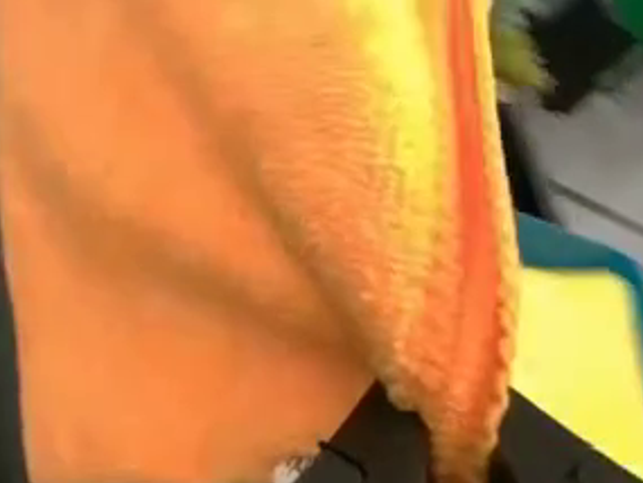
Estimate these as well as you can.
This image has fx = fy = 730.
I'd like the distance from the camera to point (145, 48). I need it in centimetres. 13.0
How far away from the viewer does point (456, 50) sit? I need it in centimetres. 10.5
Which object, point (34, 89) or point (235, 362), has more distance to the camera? point (34, 89)
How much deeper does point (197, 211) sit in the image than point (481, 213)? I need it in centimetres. 2.8
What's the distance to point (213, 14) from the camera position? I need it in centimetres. 11.9
